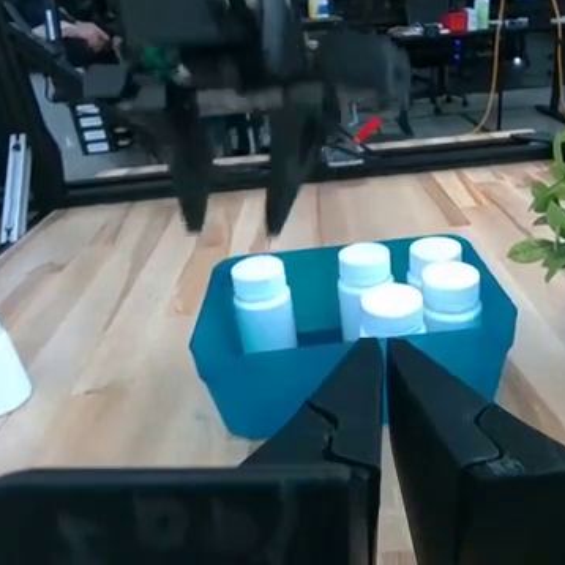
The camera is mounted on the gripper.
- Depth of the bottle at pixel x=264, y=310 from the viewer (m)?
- 0.349 m.
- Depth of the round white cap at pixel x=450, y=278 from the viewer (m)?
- 0.319 m.
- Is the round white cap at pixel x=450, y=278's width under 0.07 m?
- Yes.
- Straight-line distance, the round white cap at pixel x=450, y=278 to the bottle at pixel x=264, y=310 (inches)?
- 4.9 in.
